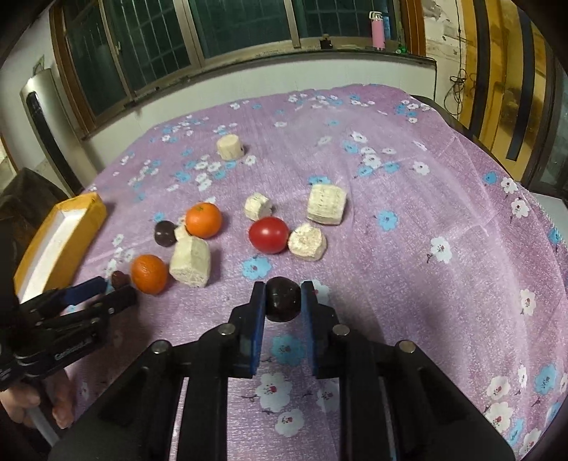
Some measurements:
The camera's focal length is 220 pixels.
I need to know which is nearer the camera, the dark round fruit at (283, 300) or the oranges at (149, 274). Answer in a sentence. For the dark round fruit at (283, 300) versus the oranges at (149, 274), closer to the camera is the dark round fruit.
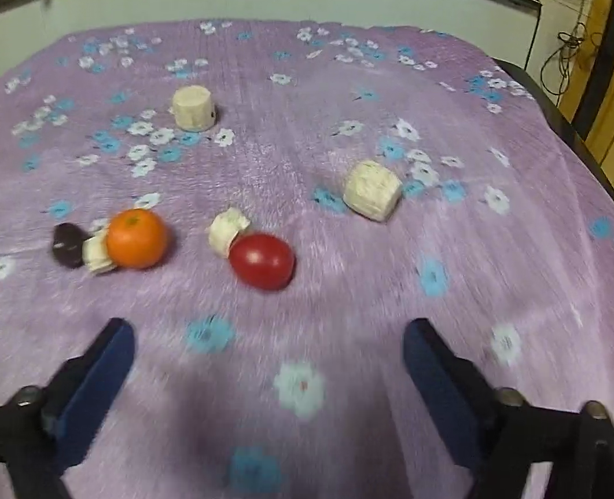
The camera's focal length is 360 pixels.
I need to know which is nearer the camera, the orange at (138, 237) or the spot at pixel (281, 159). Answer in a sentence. For the orange at (138, 237) versus the spot at pixel (281, 159), closer to the camera is the orange at (138, 237).
